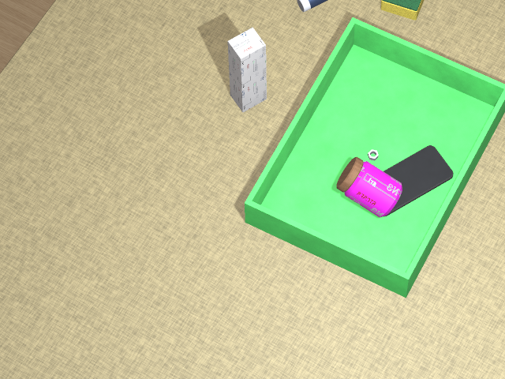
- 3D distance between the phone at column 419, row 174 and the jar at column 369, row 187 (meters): 0.13
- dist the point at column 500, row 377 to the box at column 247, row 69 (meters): 0.66
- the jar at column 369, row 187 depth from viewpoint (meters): 3.42
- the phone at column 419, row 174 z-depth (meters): 3.51
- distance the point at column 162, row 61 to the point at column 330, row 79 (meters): 0.30
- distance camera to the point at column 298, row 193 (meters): 3.51
